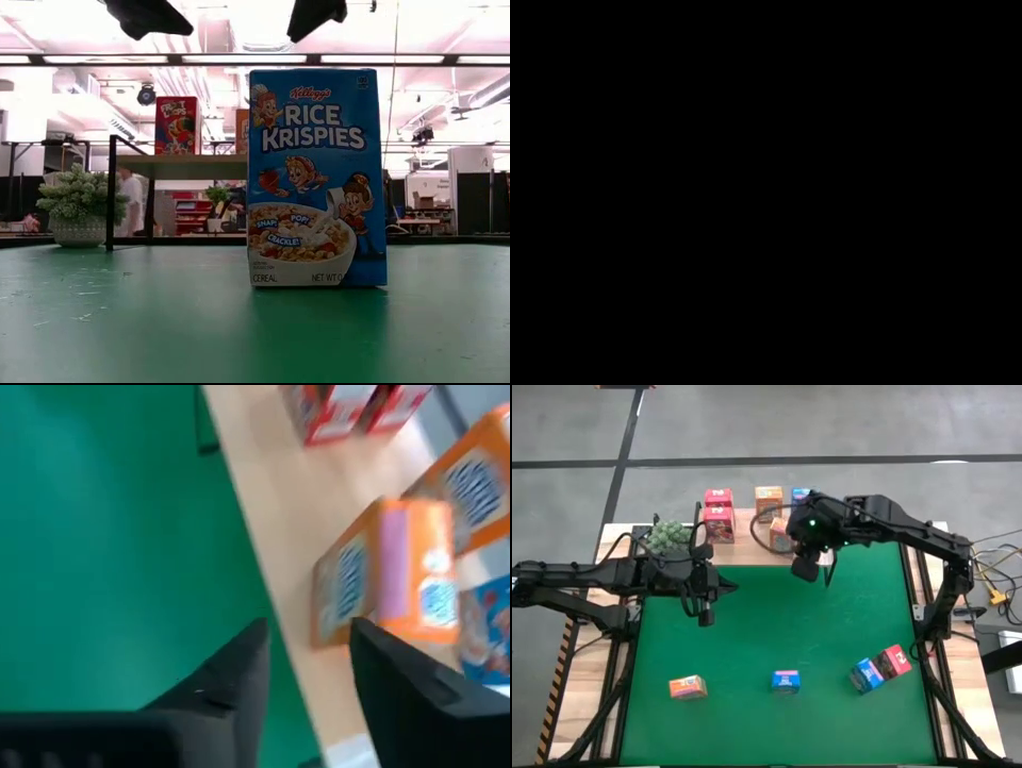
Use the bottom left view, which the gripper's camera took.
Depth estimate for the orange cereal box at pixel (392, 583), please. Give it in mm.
Looks like 167 mm.
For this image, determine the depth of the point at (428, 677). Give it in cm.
Approximately 6.7 cm.
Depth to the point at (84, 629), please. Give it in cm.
Maybe 40.4 cm.
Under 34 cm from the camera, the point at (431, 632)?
yes
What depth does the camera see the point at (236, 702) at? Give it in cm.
Approximately 6.1 cm.
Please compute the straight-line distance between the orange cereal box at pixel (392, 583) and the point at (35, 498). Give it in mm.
About 426 mm, straight-line.
